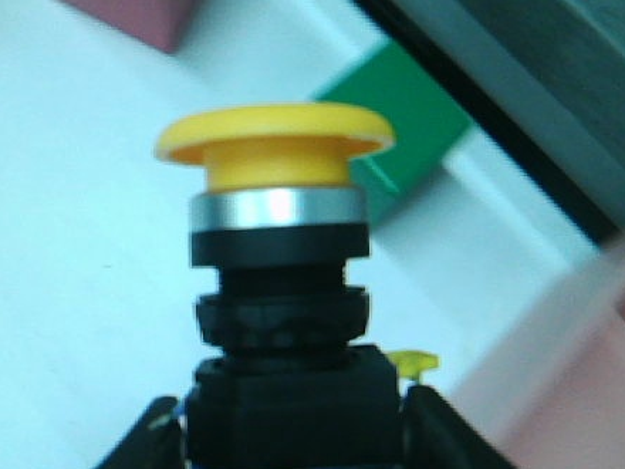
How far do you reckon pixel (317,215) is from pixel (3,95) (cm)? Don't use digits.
twenty-five centimetres
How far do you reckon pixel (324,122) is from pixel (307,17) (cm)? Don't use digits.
twenty-five centimetres
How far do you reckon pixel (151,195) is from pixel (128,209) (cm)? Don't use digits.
one centimetre
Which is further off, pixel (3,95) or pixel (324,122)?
pixel (3,95)
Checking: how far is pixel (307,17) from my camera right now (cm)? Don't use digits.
thirty-four centimetres
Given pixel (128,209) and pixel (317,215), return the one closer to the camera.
pixel (317,215)
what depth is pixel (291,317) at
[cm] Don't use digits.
ten centimetres
